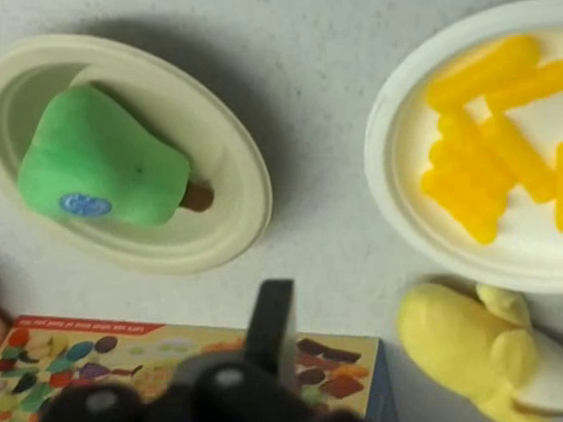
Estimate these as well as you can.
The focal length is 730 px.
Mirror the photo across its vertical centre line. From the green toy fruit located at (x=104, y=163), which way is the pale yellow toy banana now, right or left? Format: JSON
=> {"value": "left"}
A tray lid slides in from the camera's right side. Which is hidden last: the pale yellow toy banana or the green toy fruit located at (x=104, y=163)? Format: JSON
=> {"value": "the green toy fruit"}
